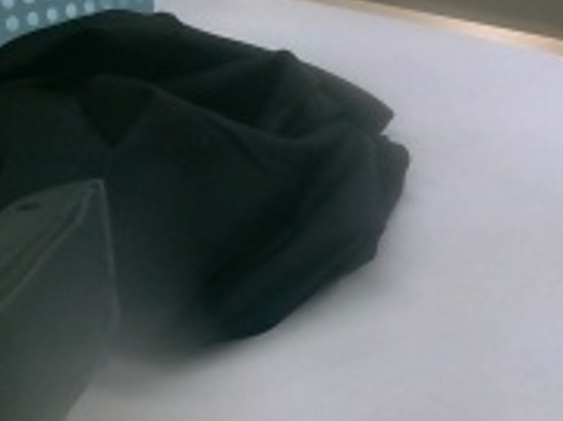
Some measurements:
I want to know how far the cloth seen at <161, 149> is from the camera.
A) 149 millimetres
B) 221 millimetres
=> B
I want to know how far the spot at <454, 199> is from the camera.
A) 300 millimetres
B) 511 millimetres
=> A
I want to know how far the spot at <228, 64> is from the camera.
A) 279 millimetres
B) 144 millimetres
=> A
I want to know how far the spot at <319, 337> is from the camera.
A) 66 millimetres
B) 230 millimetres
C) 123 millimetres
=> B
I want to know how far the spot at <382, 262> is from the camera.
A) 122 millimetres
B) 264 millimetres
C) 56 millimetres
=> B
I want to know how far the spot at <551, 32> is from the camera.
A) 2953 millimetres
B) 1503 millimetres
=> B
